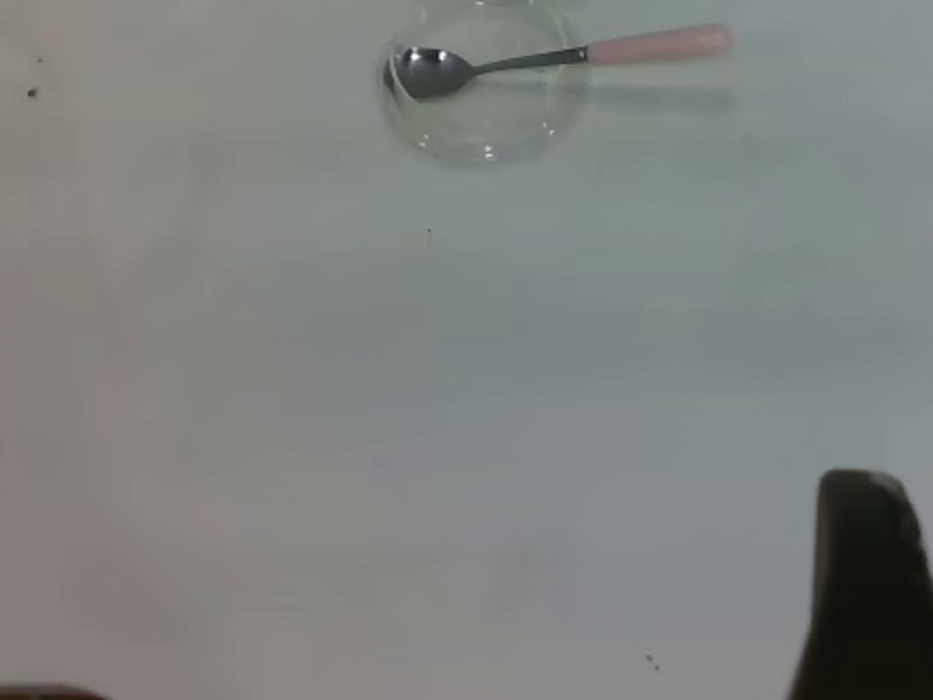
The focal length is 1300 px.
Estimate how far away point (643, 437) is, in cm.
47.6
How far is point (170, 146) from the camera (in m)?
0.538
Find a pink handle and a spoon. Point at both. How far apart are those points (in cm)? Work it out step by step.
Pink handle: at (709, 39), depth ≈ 55.4 cm
Spoon: at (426, 71), depth ≈ 55.0 cm
Offset in the image plane ≈ 12.0 cm
Depth offset = 55.4 - 55.0 = 0.4 cm
Straight-line distance = √(offset in the image plane² + depth offset²) = √(12.0² + 0.4²) = 12.0 cm
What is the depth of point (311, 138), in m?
0.539
